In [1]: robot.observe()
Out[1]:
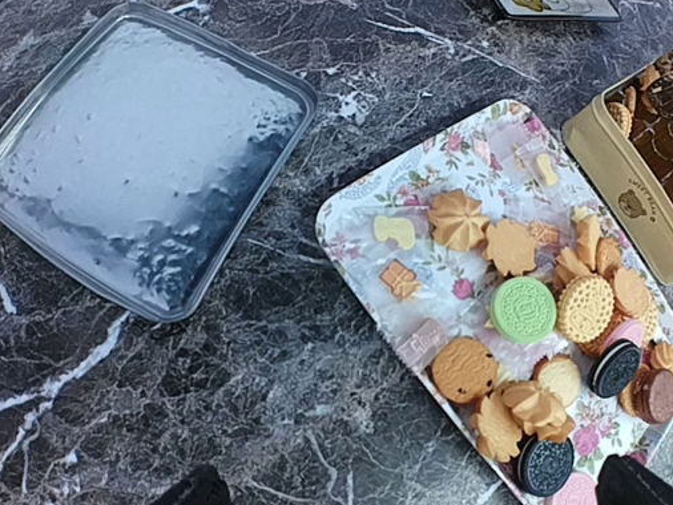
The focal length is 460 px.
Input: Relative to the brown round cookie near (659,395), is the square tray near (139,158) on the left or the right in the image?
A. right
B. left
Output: B.
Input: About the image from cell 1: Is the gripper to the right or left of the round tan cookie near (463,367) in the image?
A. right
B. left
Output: B.
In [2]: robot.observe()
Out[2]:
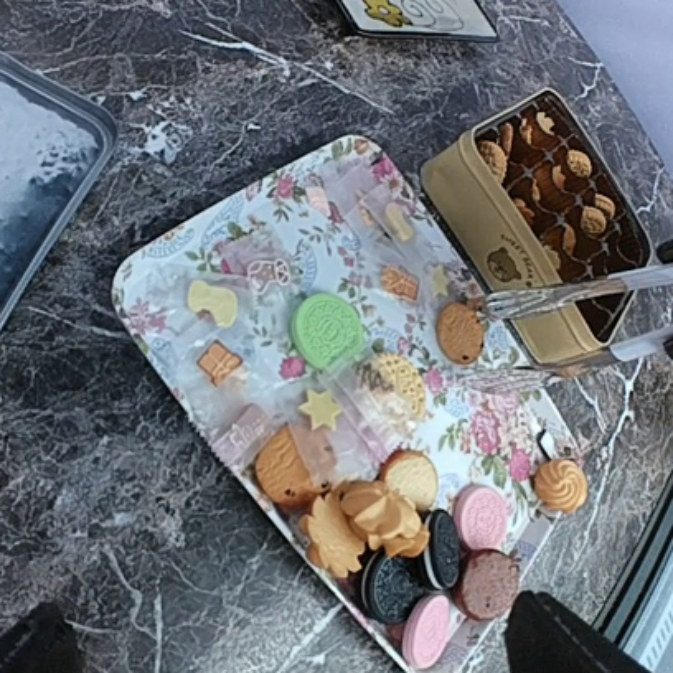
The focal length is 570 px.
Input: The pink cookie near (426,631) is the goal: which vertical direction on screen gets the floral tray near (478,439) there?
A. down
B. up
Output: A.
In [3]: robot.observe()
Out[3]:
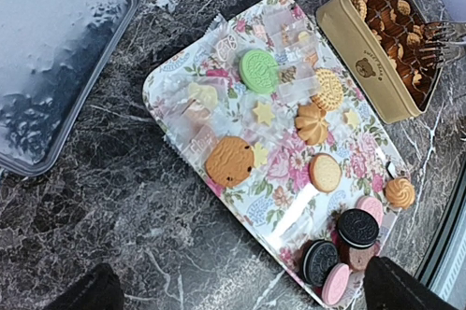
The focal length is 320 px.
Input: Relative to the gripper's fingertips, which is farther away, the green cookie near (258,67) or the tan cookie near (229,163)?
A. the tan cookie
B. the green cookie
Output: B.
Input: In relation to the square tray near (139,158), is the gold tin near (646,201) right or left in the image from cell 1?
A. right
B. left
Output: A.
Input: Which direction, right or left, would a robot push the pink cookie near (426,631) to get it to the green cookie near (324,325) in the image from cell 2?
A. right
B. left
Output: B.
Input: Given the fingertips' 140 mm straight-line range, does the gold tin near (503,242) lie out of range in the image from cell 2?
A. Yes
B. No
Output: A.
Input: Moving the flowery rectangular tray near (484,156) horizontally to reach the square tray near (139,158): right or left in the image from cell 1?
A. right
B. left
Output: B.
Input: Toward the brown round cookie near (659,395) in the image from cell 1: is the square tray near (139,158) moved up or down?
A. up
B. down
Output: B.
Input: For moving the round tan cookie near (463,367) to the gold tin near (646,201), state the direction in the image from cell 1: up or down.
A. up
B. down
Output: A.
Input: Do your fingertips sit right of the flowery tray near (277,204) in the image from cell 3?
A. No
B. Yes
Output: A.
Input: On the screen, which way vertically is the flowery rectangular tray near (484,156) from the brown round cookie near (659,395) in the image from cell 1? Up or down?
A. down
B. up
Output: B.
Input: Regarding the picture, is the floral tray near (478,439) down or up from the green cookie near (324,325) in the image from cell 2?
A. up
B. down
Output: B.
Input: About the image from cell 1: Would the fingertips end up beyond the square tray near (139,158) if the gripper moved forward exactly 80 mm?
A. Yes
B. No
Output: B.
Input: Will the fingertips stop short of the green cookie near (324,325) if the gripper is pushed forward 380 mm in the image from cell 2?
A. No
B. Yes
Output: A.
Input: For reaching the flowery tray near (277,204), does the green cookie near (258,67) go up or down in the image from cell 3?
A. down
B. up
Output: A.
